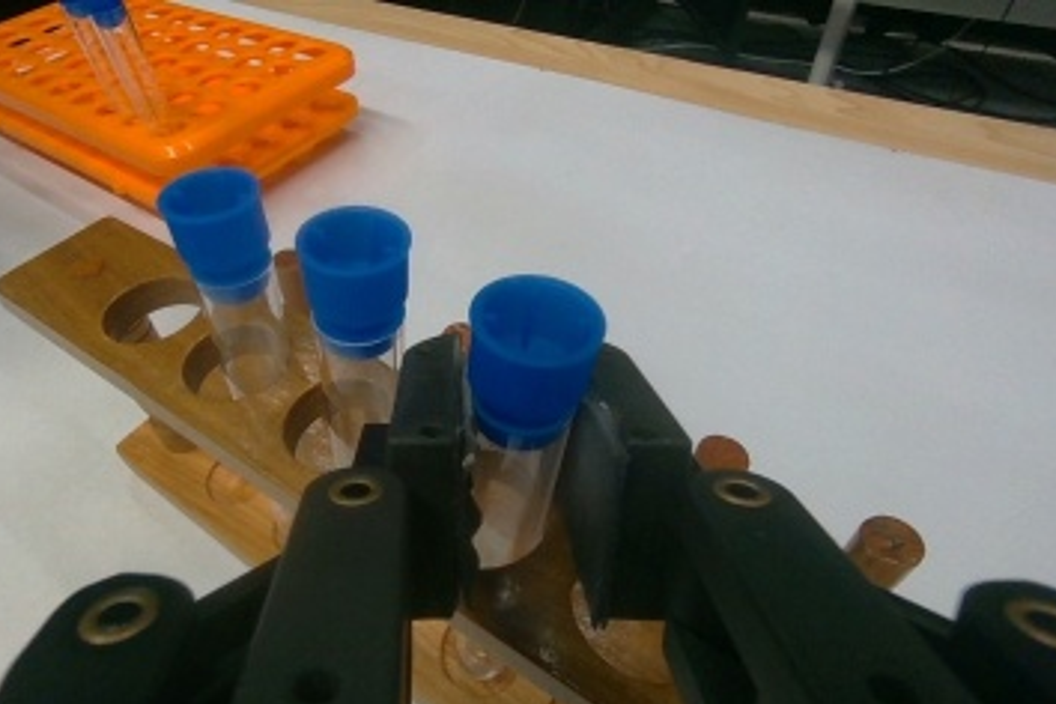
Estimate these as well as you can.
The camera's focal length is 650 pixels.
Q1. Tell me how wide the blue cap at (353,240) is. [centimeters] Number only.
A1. 1.2

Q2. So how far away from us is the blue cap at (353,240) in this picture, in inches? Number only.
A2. 3.2

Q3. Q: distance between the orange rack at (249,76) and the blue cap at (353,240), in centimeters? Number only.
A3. 28.7

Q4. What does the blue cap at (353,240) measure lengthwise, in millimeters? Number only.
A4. 19

